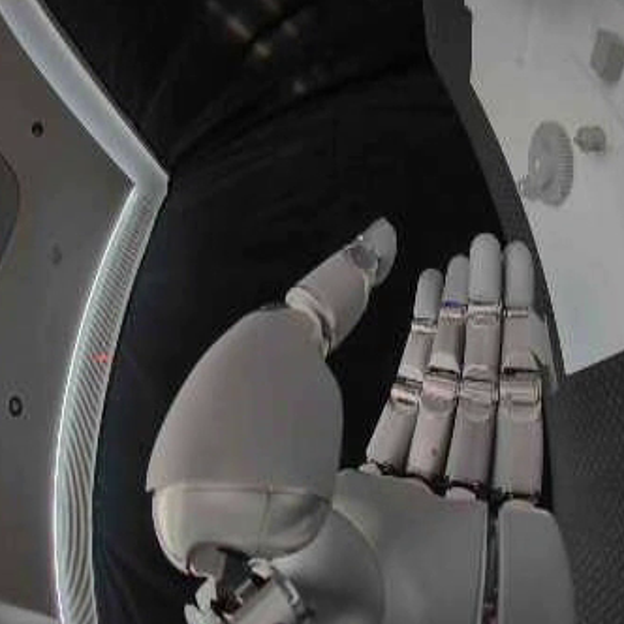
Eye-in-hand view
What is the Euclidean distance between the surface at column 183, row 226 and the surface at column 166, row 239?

about 15.0cm

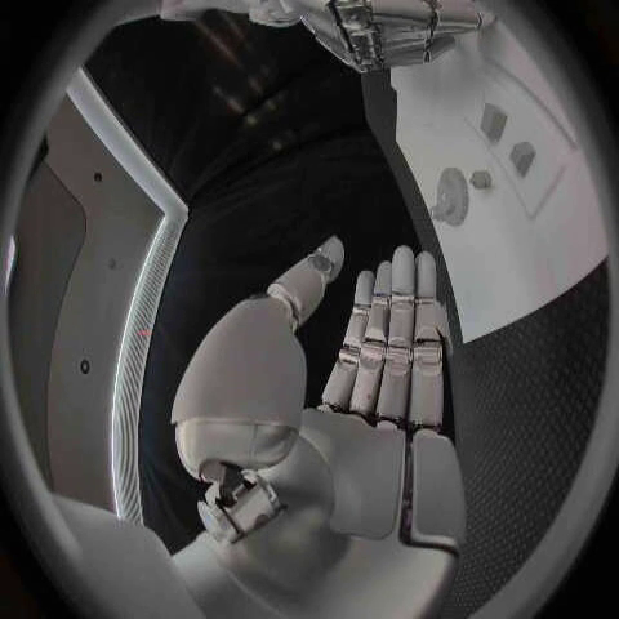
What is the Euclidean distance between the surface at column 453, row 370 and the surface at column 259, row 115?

about 134.7cm

